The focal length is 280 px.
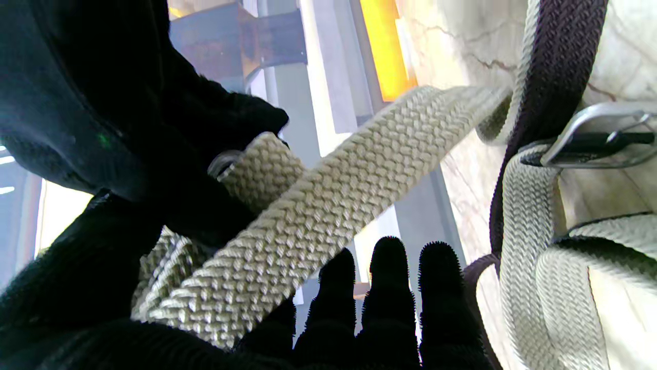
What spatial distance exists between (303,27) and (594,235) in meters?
0.522

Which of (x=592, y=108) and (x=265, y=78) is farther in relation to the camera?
(x=265, y=78)

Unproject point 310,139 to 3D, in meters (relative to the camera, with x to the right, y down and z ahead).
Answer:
(-0.018, -0.090, 0.458)

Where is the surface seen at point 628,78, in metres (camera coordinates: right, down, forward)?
(0.147, -0.055, 0.131)

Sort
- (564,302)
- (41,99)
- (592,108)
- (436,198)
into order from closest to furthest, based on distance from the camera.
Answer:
(41,99) < (592,108) < (564,302) < (436,198)

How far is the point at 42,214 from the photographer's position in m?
0.444

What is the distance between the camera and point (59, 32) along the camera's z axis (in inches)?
2.44

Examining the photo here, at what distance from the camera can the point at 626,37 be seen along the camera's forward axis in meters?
0.127

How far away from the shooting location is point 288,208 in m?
0.095

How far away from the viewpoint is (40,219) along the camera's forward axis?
0.442 m

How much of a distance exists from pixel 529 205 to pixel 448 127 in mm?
125

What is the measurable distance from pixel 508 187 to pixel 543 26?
9.4cm

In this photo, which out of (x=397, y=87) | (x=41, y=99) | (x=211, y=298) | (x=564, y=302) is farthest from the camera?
(x=397, y=87)

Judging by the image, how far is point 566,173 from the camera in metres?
0.182

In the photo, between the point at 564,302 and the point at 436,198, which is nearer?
the point at 564,302

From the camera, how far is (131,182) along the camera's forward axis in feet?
0.255

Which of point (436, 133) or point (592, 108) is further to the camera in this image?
point (592, 108)

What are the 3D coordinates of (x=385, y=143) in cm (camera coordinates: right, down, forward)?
(2.2, -1.7, 9.6)

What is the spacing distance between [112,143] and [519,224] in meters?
0.214

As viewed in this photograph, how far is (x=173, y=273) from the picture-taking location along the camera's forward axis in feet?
0.351

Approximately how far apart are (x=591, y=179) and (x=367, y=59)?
1.326ft

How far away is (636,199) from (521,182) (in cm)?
5.3

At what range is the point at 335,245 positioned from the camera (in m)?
0.097
